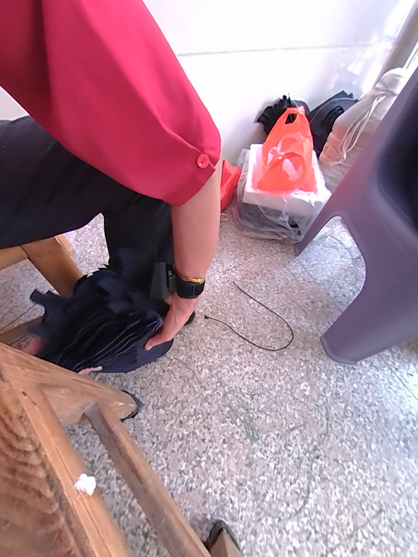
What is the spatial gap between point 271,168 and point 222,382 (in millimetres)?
574

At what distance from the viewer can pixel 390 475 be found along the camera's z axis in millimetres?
424

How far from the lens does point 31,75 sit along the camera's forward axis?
12.8cm

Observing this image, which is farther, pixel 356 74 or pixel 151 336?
pixel 356 74

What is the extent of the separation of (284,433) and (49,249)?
0.61 meters

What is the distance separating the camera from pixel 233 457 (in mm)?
435

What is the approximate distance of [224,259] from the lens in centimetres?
73.4

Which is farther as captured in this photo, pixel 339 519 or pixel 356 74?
pixel 356 74

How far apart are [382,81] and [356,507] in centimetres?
105.1

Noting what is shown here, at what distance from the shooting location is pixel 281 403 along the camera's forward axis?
493 mm

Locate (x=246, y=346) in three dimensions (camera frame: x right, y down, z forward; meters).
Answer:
(0.099, 0.178, 0.567)

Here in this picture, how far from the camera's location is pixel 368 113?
658 mm

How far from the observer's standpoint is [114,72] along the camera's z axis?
137mm

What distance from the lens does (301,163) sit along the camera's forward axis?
0.57m

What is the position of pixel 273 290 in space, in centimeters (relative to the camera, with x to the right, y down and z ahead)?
(20.0, 3.6, 67.0)

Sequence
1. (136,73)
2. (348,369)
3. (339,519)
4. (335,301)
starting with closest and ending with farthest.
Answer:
(136,73)
(339,519)
(348,369)
(335,301)

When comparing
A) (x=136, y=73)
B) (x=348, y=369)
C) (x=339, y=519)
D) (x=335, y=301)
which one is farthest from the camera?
(x=335, y=301)

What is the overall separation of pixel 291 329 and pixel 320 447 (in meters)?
0.26

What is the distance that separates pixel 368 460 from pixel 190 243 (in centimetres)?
56.3

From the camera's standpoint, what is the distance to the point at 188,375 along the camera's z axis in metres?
0.52

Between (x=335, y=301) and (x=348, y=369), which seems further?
(x=335, y=301)

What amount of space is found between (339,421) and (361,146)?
0.78 meters

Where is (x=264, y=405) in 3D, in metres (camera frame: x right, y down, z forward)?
(0.127, 0.288, 0.490)
